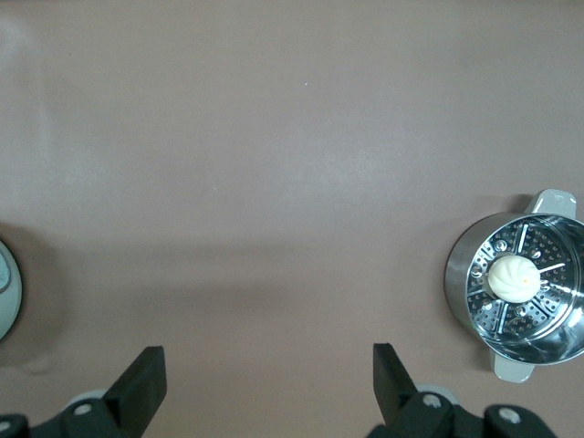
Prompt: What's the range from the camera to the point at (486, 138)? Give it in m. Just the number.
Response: 0.602

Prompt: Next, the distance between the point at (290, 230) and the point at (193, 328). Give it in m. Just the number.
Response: 0.248

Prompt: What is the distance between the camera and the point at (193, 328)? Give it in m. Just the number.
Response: 0.632

